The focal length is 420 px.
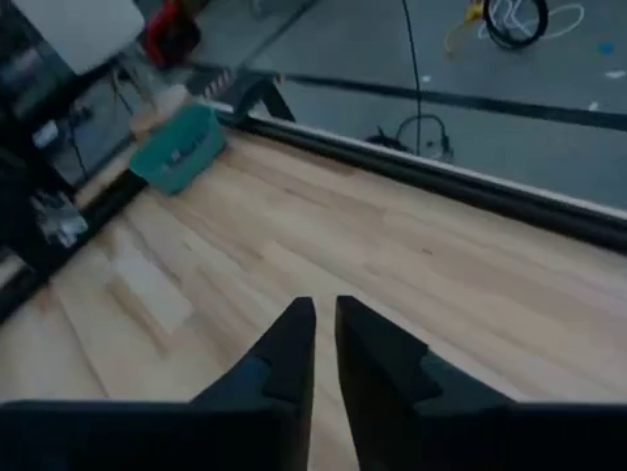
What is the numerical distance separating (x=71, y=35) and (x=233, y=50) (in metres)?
2.797

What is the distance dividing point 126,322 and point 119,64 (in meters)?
0.509

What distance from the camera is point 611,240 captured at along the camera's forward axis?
1.129 feet

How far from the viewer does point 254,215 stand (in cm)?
54.6

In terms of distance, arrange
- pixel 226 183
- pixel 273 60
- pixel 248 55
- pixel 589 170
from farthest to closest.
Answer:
pixel 248 55
pixel 273 60
pixel 589 170
pixel 226 183

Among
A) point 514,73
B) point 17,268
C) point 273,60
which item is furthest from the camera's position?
point 273,60

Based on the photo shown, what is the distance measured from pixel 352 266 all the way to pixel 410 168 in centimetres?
12.7

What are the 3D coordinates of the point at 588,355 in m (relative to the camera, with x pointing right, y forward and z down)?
(0.188, 0.306, 0.082)

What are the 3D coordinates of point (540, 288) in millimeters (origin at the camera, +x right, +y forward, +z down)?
(177, 348, 42)

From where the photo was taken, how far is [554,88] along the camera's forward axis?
5.376ft

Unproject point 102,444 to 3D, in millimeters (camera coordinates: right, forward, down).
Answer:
(-18, 35, 18)

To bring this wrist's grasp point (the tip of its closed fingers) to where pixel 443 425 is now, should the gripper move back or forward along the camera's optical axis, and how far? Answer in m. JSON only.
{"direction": "back", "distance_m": 0.057}

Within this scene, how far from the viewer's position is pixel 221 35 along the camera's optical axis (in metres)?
3.515

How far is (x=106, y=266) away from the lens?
24.02 inches

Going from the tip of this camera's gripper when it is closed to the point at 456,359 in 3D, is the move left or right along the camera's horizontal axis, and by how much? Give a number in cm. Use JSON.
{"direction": "right", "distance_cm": 10.8}

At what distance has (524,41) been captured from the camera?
181.7cm

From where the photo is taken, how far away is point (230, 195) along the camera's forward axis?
0.593 meters

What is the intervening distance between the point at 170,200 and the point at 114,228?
112mm

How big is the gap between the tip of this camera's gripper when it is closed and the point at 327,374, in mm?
280

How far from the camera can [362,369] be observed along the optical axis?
0.085m

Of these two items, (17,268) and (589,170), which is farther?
(589,170)

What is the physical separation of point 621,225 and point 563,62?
167.8 cm

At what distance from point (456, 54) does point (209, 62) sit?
6.579 feet

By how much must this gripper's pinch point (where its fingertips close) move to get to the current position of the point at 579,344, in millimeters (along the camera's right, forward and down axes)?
(184, 202, 58)

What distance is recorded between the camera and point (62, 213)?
69.6 cm

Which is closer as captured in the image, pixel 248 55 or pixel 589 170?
pixel 589 170
